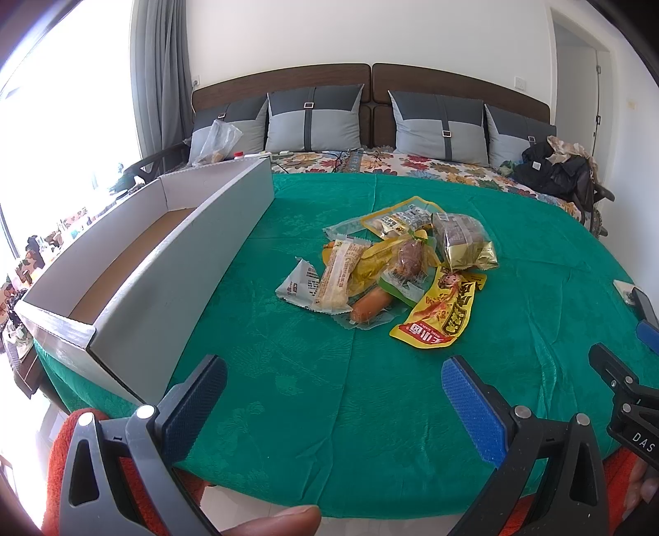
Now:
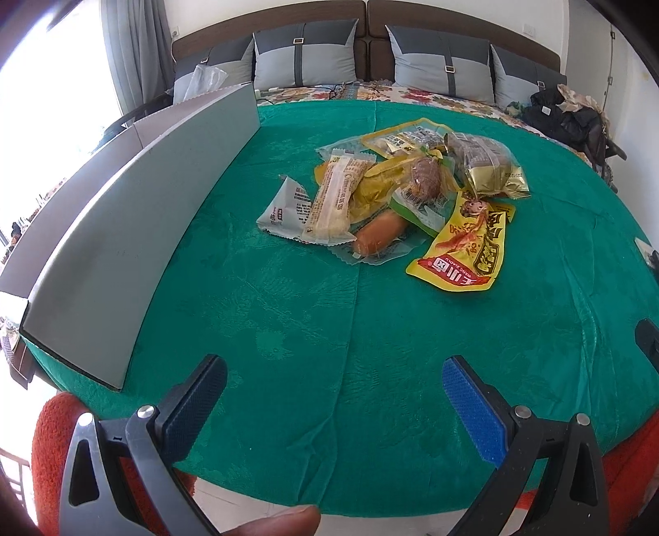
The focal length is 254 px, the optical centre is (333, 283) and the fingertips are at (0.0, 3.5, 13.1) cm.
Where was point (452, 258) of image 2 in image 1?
[425, 323]
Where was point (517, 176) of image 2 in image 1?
[487, 250]
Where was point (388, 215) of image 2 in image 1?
[377, 292]
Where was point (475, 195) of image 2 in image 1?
[451, 269]
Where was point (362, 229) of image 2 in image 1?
[357, 302]
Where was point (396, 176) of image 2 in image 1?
[387, 257]
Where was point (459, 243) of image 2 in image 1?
[433, 311]
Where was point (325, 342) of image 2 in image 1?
[327, 384]
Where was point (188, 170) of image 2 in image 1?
[219, 239]
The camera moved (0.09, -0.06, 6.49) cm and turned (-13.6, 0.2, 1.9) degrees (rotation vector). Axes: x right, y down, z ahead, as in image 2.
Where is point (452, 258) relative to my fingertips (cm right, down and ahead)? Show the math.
Match in image 1: (425, 323)
Lens distortion: too large to triangulate
Depth ≈ 17.7 cm
Right of the camera ≈ 9.0 cm
Down from the camera ≈ -1.9 cm
From the fingertips = (right, down, depth) - fingertips = (9.0, -1.9, 17.7) - (0.0, 3.5, 13.1) = (9.0, -5.4, 4.6) cm
Would the fingertips close on that exact spot? no
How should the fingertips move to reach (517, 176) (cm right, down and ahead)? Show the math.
Match in image 1: (487, 250)
Lens distortion: too large to triangulate
Depth ≈ 19.8 cm
Right of the camera ≈ 19.5 cm
Down from the camera ≈ -11.3 cm
From the fingertips = (right, down, depth) - fingertips = (19.5, -11.3, 19.8) - (0.0, 3.5, 13.1) = (19.5, -14.8, 6.7) cm
Would the fingertips close on that exact spot? no
